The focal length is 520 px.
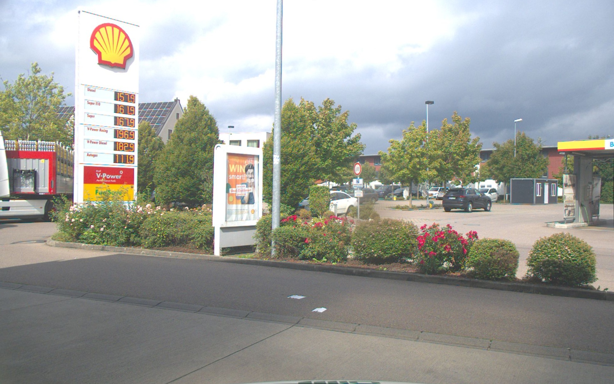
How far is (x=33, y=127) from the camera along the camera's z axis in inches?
2322

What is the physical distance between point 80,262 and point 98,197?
586cm

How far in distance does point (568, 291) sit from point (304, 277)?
4417 millimetres

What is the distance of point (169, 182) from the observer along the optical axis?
32661 mm

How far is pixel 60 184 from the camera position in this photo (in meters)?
24.8

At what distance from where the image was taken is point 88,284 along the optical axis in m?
8.94

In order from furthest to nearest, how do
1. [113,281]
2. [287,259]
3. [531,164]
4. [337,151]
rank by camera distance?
[531,164], [337,151], [287,259], [113,281]

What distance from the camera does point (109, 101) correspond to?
17.2 m

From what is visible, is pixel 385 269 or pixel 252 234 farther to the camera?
pixel 252 234

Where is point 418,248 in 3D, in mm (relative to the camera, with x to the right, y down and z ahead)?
(1992, 1052, 9649)

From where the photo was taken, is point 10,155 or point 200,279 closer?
point 200,279

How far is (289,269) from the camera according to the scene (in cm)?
1052

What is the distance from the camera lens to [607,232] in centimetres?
2095

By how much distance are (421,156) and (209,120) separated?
16.8m

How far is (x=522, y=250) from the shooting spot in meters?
8.97

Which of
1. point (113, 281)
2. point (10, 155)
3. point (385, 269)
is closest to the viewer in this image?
point (113, 281)

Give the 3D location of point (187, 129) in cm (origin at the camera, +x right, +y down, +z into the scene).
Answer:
(-791, -358, 3280)

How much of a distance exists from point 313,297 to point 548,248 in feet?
13.0

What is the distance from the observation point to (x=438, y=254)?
921 cm

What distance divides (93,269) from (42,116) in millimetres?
59855

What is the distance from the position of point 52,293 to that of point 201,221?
6.15m

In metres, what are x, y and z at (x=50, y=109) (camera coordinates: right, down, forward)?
(-31.44, -9.02, 62.06)

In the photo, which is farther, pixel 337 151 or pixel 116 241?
pixel 337 151
